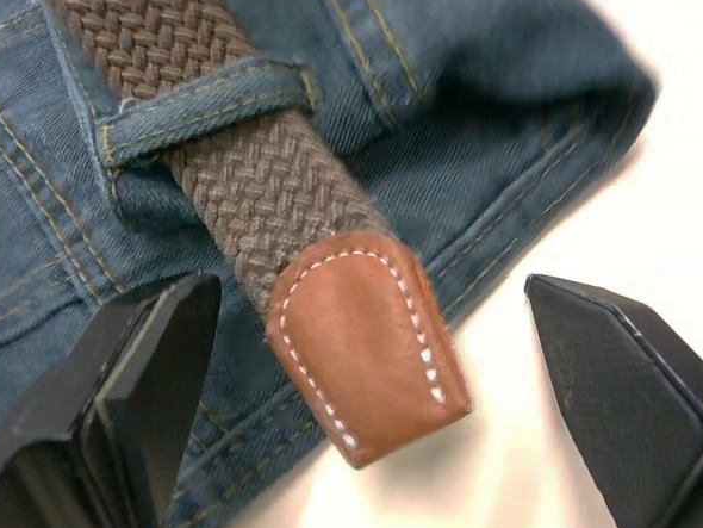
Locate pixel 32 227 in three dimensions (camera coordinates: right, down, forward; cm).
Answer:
(-7.1, -0.8, 10.3)

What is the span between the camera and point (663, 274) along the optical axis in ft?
0.33

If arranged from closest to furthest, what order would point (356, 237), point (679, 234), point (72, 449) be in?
point (72, 449), point (356, 237), point (679, 234)

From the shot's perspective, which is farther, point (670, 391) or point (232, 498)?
point (232, 498)

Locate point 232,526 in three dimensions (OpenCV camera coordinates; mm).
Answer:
(-26, 57, 102)

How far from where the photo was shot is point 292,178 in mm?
82

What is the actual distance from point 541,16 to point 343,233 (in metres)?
0.06

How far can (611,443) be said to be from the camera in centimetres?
7.5

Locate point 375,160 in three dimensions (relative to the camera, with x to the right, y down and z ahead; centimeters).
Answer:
(0.5, -2.3, 10.5)

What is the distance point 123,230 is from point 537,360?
0.304 ft

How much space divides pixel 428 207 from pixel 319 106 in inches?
1.23

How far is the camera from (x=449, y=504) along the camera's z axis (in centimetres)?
9.4

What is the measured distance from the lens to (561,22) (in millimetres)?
90

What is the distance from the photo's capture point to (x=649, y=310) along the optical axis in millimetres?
75

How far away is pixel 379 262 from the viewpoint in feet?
0.24

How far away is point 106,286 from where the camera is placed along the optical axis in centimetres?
9.8

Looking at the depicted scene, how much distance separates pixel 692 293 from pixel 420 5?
0.08 metres

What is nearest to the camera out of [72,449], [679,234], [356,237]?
[72,449]

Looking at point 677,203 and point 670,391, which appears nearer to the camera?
point 670,391

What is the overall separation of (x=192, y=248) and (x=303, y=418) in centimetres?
4.2

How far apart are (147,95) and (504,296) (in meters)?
0.08

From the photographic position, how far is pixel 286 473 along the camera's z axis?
10.3cm
